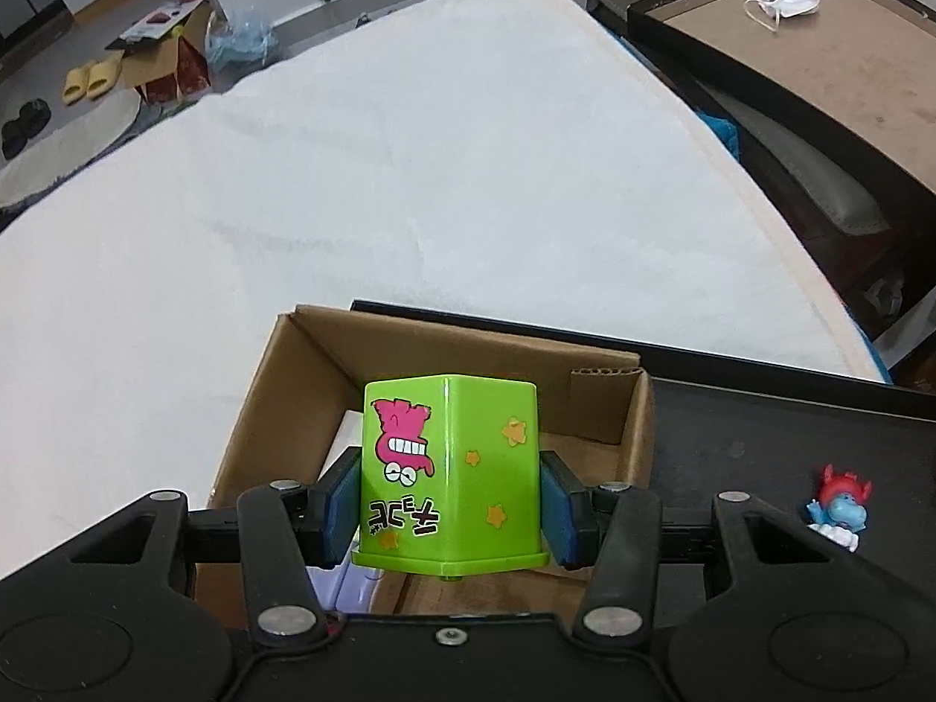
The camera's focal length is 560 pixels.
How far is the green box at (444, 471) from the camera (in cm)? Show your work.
Actual span: about 4.3 cm
Opposite edges: (438, 375), (452, 577)
Span in the image = sqrt((452 - 438)^2 + (577 - 375)^2) = 202 px
Distance = focal length * actual span / span in the image = 560 * 4.3 / 202 = 11.9 cm
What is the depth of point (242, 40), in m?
1.09
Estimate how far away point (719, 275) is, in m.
0.29
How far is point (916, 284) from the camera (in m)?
0.51
